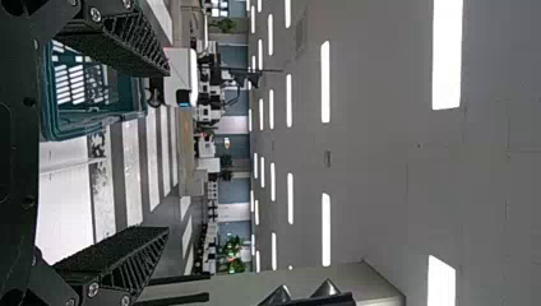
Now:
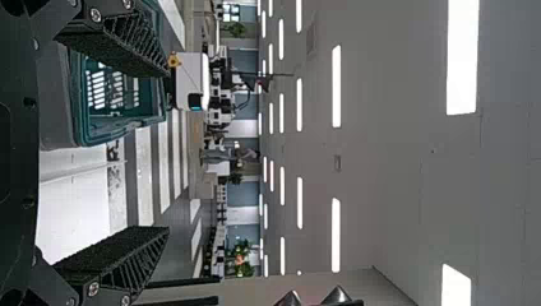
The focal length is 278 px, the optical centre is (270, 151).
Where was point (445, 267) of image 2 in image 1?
[431, 258]
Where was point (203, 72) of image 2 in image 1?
[191, 67]
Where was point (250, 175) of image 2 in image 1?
[241, 171]
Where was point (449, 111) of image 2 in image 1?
[435, 106]
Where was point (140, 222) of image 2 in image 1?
[129, 221]
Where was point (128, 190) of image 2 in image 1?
[115, 188]
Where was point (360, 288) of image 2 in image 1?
[349, 281]
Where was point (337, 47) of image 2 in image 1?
[326, 43]
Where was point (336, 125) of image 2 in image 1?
[325, 121]
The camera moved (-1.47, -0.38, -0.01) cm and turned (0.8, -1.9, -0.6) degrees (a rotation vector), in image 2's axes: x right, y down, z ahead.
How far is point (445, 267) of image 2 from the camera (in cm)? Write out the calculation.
In image 1: (431, 258)
Lens distortion: small
With the camera's turn undone = (431, 258) rotated by (-0.8, 1.9, 0.6) degrees = (443, 266)
Shift in x = 443 - 445 = -2 px, too small to triangulate
Estimated depth: about 216.4 cm
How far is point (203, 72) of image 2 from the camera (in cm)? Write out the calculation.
In image 1: (191, 67)
Lens distortion: small
With the camera's turn undone = (191, 67) rotated by (-0.8, 1.9, 0.6) degrees = (202, 71)
Shift in x = 202 - 203 = -1 px, too small to triangulate
Estimated depth: about 361.7 cm
